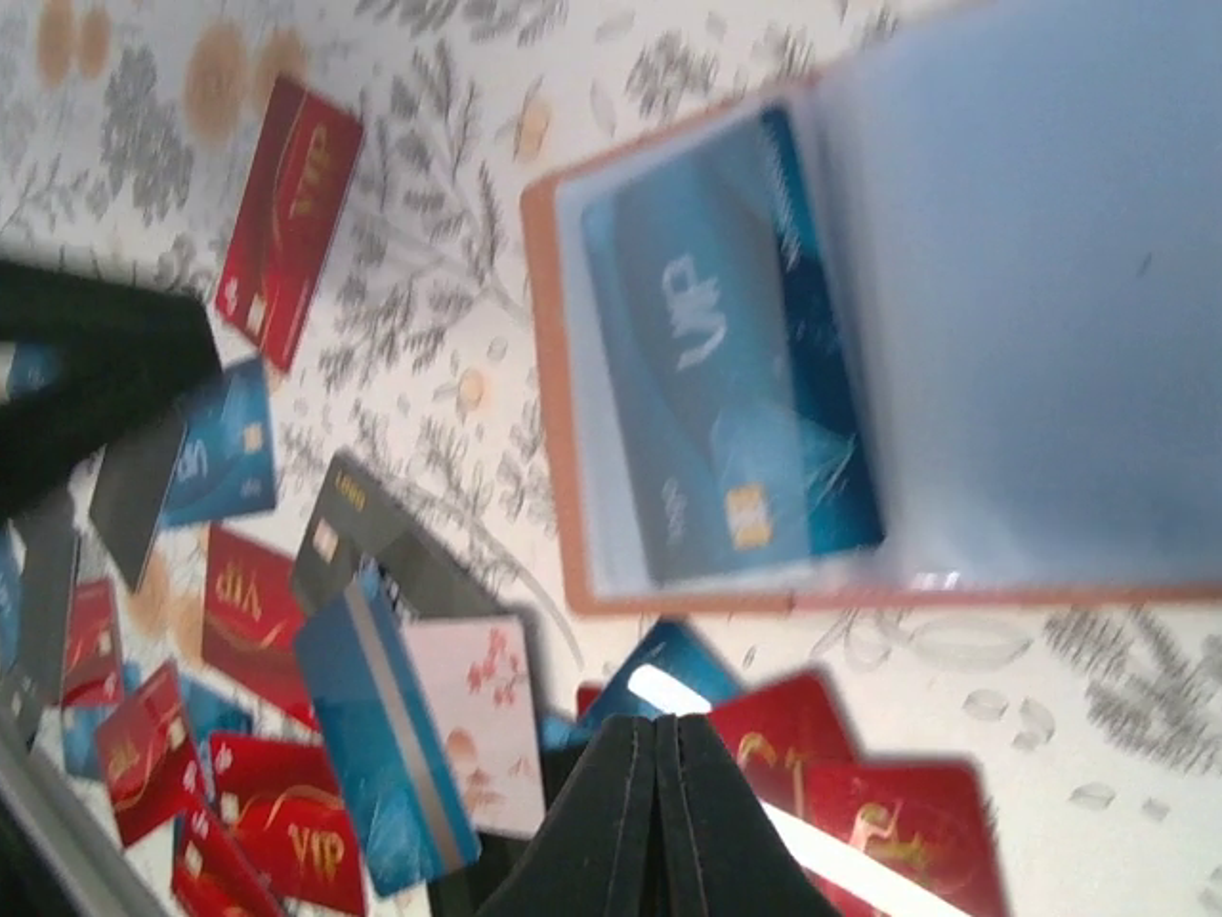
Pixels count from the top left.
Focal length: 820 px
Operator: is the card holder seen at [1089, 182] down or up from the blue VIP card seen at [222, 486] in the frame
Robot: up
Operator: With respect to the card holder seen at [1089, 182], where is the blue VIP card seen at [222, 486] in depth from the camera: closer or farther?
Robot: farther
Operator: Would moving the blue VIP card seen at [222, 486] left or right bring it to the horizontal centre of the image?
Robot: right
